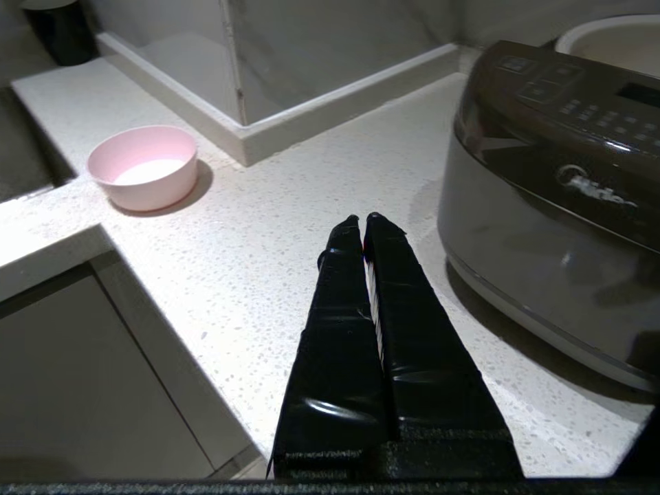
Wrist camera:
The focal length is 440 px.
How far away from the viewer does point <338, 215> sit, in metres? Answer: 0.469 metres
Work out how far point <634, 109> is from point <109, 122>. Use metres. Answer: 0.629 metres
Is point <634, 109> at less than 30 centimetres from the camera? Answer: yes
